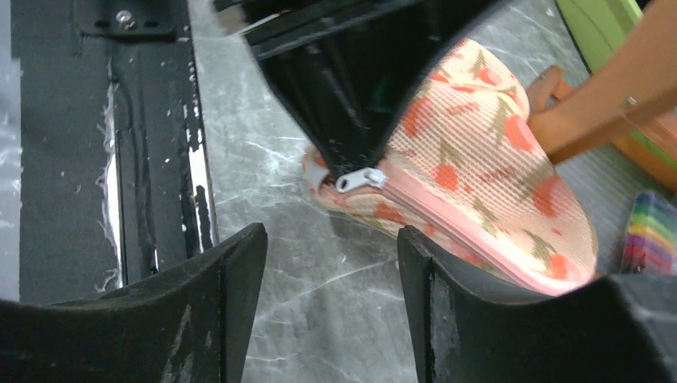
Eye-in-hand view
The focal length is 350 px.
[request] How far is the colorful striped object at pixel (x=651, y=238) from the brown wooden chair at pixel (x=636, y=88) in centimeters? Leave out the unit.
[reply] 21.6
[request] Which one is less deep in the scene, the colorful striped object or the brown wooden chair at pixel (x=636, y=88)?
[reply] brown wooden chair
